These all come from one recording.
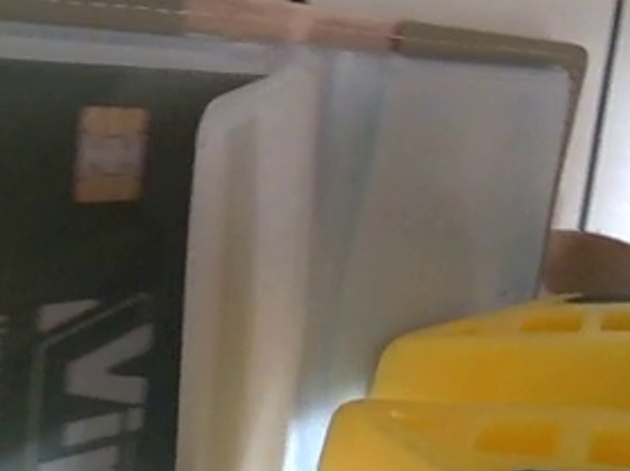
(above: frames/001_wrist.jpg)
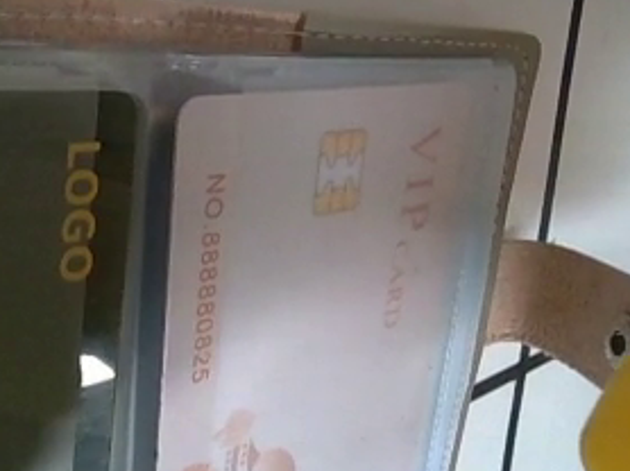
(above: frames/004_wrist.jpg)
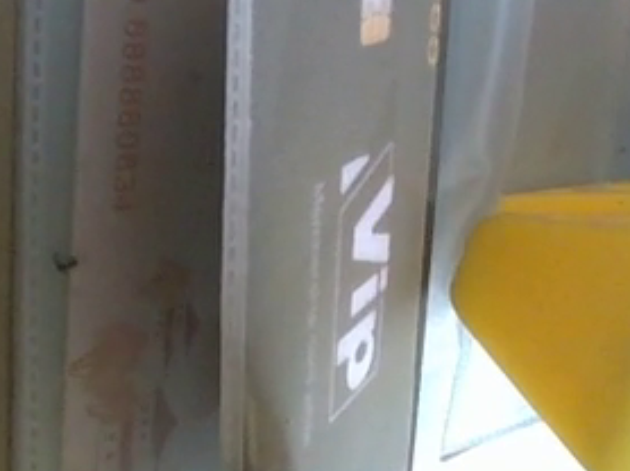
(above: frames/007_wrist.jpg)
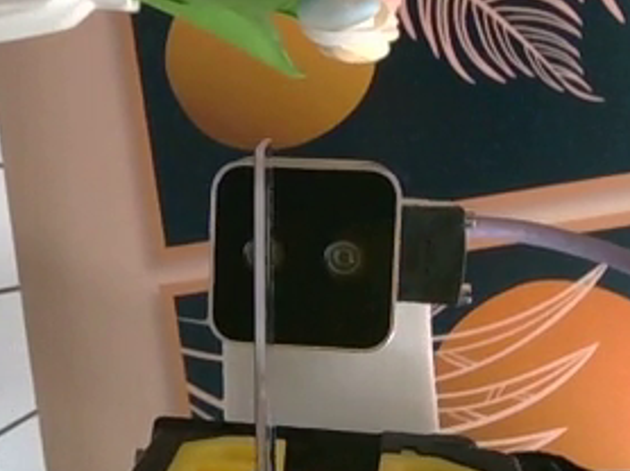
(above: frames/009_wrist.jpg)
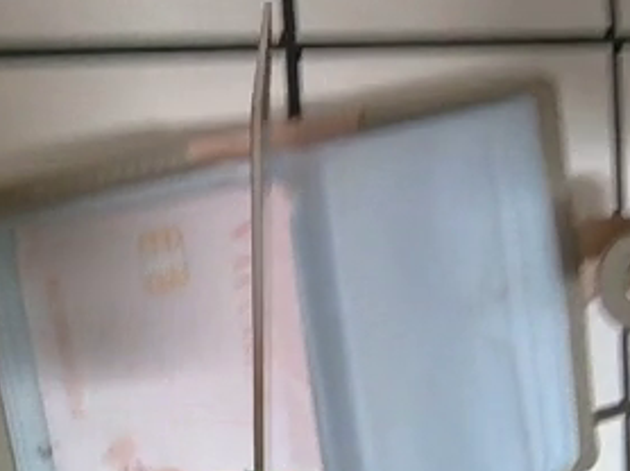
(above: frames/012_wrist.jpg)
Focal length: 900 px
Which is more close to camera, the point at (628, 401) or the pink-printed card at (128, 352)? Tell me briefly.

That's the pink-printed card at (128, 352).

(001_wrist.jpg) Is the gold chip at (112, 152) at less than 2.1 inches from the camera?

No

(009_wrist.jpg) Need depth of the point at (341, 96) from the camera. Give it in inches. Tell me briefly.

30.2 inches or so.

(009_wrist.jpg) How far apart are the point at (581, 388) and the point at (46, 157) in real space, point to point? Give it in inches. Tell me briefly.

Approximately 19.3 inches.

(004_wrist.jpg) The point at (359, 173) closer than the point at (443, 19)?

Yes

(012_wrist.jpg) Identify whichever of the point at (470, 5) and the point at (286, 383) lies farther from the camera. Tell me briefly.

The point at (470, 5).

